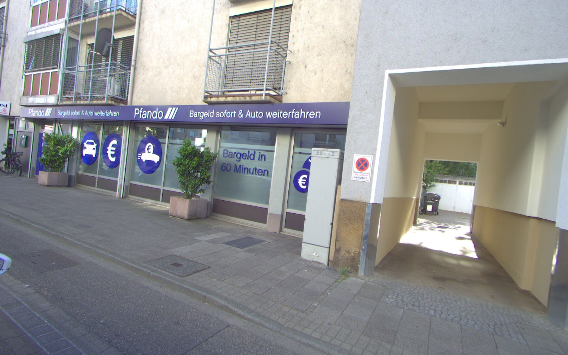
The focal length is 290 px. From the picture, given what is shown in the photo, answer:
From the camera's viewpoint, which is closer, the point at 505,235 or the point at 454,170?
the point at 505,235

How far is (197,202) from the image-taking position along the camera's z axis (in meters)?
7.34

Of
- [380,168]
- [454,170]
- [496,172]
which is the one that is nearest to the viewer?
[380,168]

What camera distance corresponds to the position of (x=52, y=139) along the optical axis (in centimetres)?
1051

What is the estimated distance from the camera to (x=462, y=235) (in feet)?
38.6

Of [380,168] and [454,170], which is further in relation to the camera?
[454,170]

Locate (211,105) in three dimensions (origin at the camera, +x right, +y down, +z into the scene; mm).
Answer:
(-1862, -1944, 7399)

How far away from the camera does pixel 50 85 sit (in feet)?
36.5

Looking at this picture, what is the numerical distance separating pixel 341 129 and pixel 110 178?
8.42 meters

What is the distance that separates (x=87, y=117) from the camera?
9.99 meters

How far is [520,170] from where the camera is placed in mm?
5750

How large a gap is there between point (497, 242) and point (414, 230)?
3.92 meters

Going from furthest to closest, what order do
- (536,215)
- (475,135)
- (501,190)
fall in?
(475,135), (501,190), (536,215)

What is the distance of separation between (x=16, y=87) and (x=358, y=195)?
1716 cm

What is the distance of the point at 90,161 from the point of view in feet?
35.5

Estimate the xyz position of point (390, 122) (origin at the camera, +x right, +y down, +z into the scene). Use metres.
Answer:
(1.70, -0.98, 4.69)

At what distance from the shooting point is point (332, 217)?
192 inches

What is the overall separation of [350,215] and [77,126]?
11409 mm

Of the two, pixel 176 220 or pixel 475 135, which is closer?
pixel 176 220

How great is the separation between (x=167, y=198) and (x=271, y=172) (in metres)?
3.68

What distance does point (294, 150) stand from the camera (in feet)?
22.7

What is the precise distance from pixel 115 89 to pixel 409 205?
34.1 ft

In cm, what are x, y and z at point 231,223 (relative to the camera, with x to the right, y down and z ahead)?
(-139, 95, 751)
